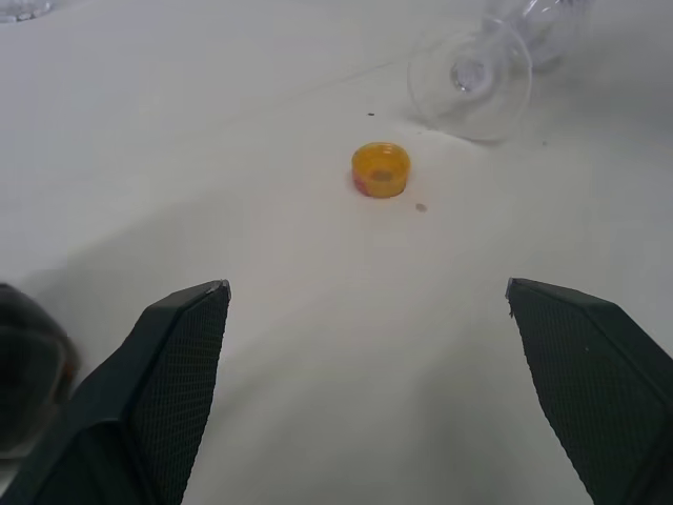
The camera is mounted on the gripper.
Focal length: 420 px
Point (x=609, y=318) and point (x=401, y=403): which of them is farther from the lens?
point (x=401, y=403)
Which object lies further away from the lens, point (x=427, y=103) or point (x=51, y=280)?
point (x=427, y=103)
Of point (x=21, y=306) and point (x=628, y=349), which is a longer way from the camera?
point (x=21, y=306)
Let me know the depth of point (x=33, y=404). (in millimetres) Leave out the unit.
121
